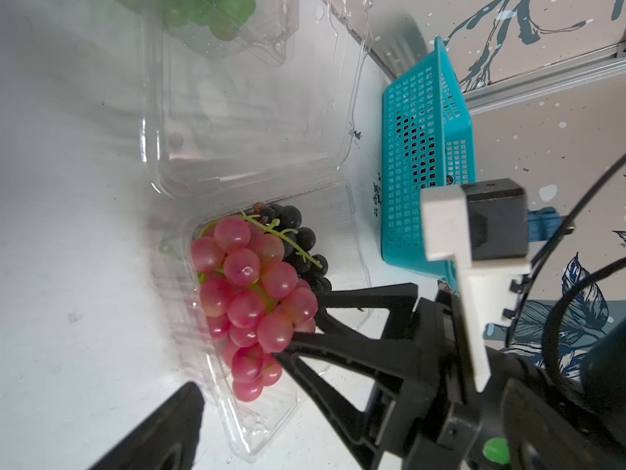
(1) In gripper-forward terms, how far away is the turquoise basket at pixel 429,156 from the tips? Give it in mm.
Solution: 351 mm.
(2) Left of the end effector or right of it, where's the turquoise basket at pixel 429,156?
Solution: Right.
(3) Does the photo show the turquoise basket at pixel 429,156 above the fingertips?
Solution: Yes.
